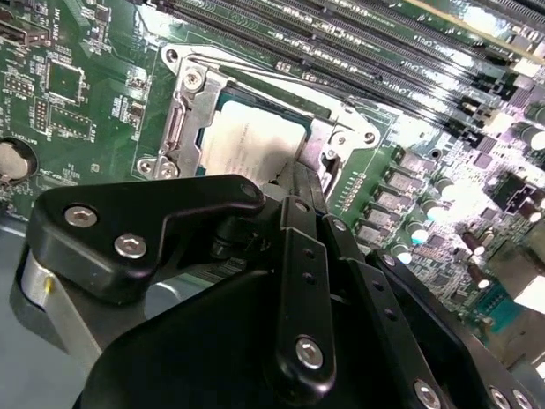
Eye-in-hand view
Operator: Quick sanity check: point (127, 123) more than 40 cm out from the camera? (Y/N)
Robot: N.
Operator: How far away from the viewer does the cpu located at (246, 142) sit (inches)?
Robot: Maybe 6.2 in.
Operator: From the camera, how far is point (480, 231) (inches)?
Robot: 7.0 in from the camera.
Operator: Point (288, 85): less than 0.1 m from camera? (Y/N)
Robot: N.
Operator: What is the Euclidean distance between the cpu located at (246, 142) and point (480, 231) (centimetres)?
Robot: Around 12.8 cm, point to point.
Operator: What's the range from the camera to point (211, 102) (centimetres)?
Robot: Roughly 15.3 cm.
